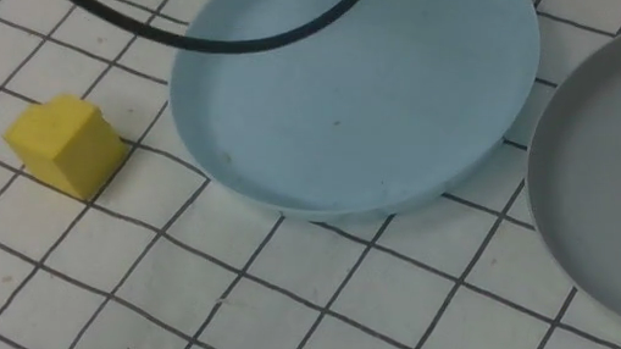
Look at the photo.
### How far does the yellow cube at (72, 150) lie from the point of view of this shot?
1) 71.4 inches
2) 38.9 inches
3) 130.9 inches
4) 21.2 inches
4) 21.2 inches

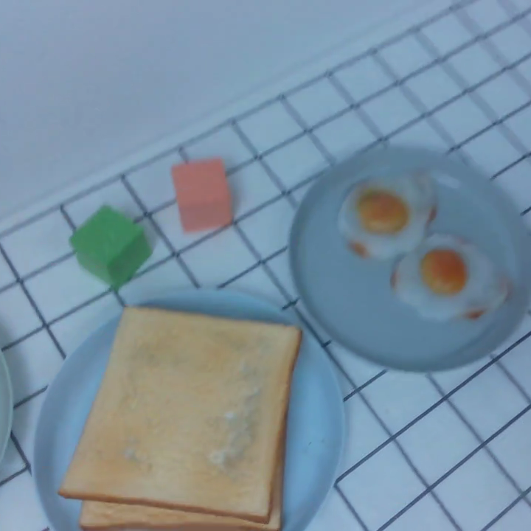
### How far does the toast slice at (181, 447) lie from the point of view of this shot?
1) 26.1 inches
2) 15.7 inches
2) 15.7 inches

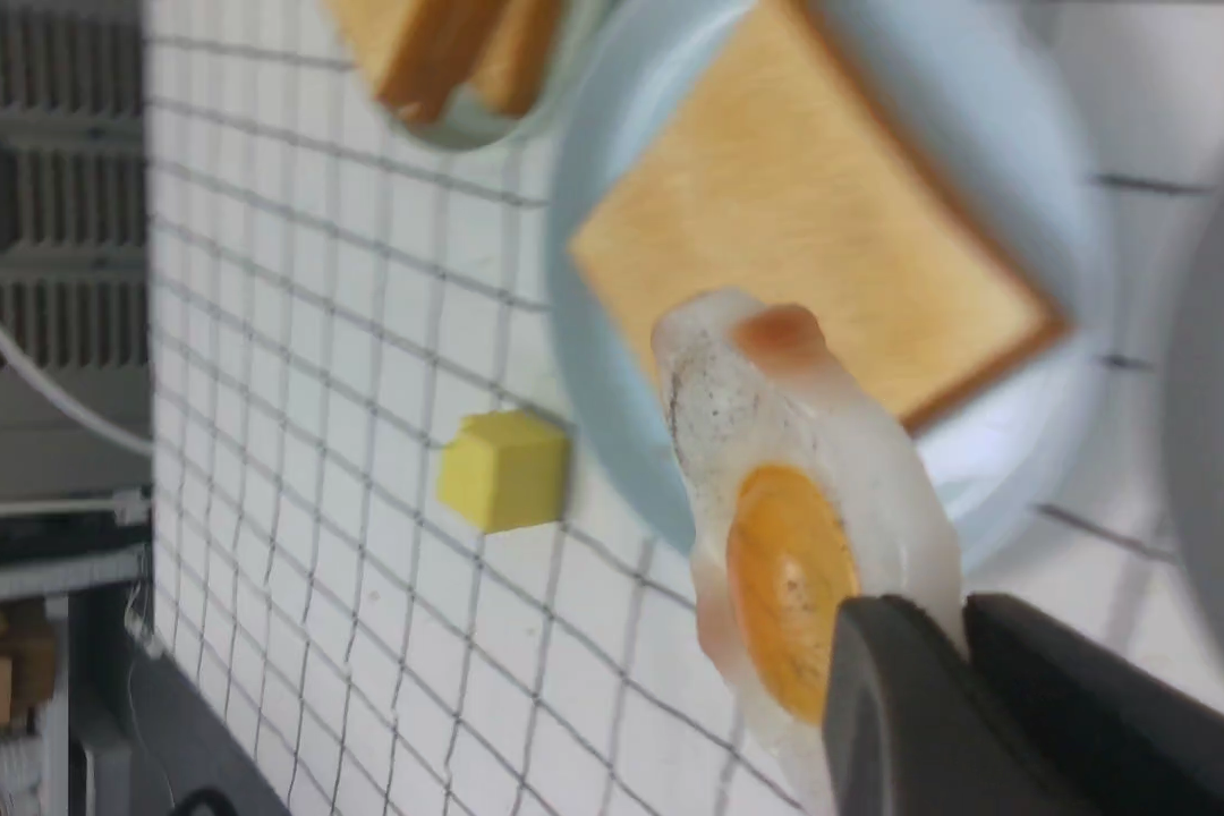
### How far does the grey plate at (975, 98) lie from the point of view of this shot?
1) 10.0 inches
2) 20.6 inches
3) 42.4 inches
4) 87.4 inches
1) 10.0 inches

